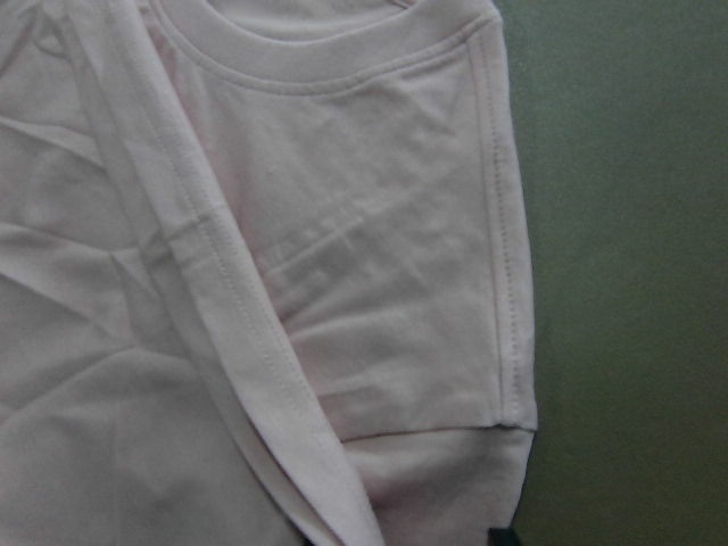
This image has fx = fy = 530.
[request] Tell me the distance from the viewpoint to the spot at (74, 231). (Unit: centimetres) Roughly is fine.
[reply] Somewhere near 20 centimetres.
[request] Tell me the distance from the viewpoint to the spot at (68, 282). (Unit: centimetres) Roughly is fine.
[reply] Somewhere near 19 centimetres.
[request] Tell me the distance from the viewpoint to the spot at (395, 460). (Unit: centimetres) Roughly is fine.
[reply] Somewhere near 16 centimetres.
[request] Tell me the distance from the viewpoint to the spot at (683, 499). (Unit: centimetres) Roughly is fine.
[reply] Somewhere near 14 centimetres.
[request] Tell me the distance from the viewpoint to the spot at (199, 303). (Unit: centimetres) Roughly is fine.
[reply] Somewhere near 18 centimetres.
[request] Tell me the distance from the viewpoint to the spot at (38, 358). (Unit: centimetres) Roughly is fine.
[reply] Somewhere near 19 centimetres.
